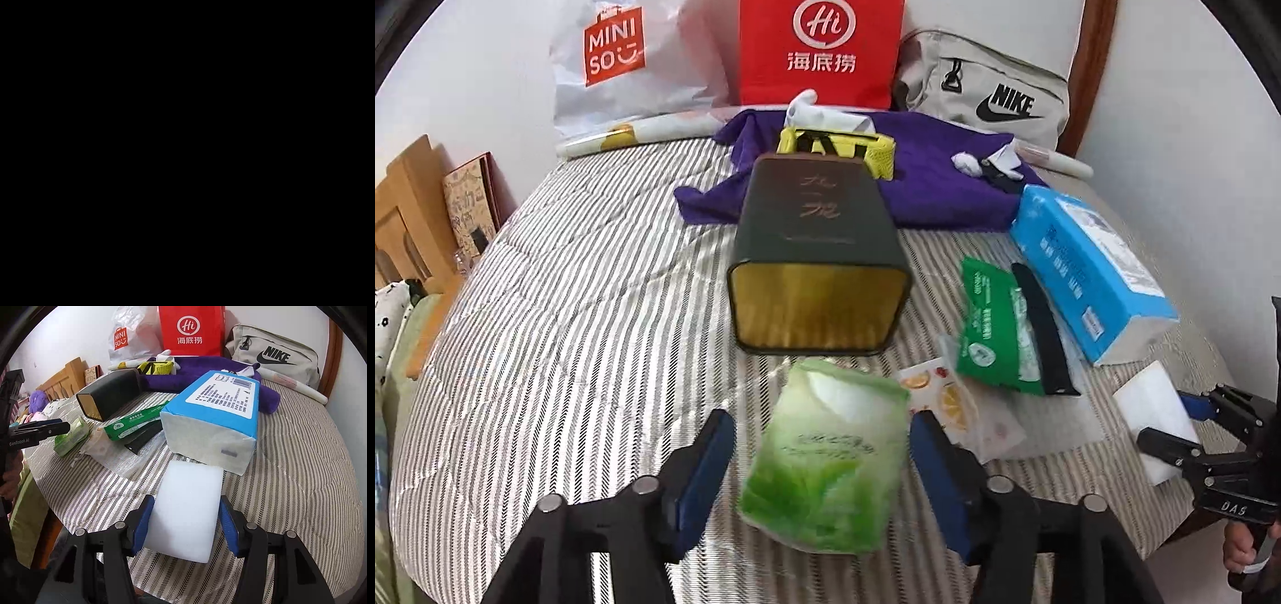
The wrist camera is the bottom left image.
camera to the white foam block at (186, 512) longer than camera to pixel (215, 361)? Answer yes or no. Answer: no
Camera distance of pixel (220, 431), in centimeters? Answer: roughly 11.0 centimeters
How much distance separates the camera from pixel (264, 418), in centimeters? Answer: roughly 21.0 centimeters
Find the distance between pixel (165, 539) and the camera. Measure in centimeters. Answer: roughly 9.0 centimeters
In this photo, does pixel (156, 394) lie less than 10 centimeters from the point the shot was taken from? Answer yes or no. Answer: no
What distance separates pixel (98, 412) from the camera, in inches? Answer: roughly 8.1 inches
